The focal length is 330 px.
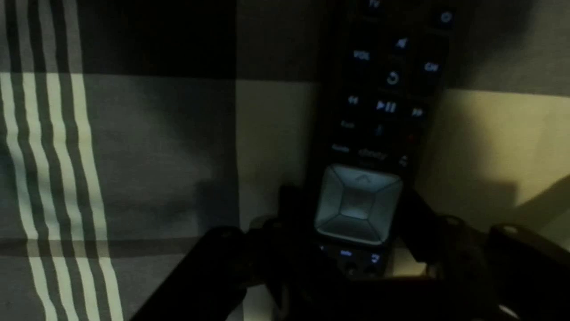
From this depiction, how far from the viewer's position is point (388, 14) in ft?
0.372

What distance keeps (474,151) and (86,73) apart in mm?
164

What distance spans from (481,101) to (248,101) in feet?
0.312

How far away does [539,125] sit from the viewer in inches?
5.29

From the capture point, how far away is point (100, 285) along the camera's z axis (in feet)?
0.532

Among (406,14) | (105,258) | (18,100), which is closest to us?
(406,14)

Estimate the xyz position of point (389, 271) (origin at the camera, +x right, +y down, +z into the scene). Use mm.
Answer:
(49, 53, 158)

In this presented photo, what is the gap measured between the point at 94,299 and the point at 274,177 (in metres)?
0.113

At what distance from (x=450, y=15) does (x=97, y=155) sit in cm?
14.9

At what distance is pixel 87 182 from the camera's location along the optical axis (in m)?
0.146

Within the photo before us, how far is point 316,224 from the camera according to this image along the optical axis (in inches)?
5.48

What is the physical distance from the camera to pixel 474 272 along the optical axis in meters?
0.090

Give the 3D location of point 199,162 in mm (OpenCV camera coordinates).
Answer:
(-38, 0, 143)

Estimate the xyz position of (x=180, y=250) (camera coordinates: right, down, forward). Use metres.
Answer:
(-0.052, 0.042, 0.157)

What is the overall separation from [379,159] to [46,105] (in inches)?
5.45

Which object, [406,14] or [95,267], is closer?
[406,14]

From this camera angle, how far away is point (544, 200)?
144 millimetres

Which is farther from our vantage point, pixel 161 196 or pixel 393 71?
pixel 161 196

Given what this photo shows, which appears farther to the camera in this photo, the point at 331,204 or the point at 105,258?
the point at 105,258

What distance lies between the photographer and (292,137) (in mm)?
139

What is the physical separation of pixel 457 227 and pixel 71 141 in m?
0.160

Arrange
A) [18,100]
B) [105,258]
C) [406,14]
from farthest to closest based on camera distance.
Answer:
[105,258]
[18,100]
[406,14]

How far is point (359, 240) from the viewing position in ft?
0.461
